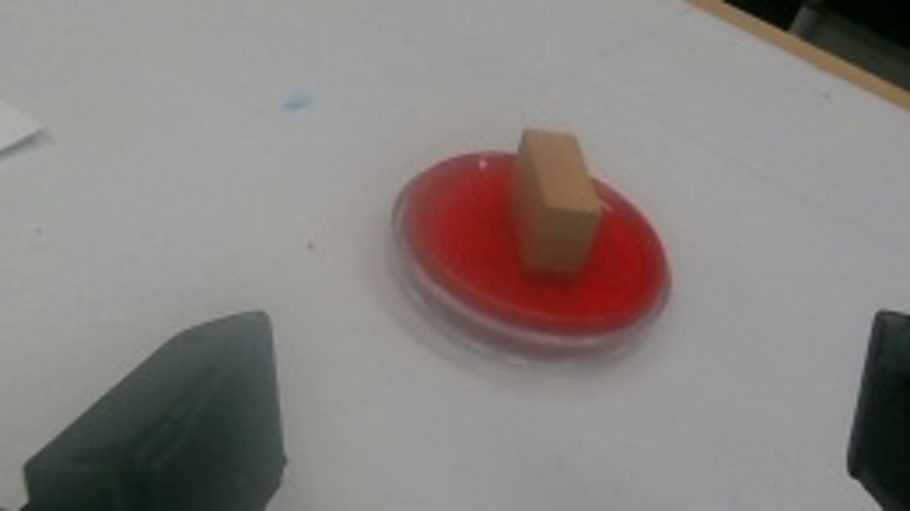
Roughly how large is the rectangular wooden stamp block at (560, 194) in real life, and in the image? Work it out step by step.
True size ≈ 4.1 cm
Opposite edges: (560, 131), (560, 278)
Size in the image = 278 − 131 = 147 px
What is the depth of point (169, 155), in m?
0.220
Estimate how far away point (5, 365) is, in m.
0.158
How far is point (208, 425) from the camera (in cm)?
7.7
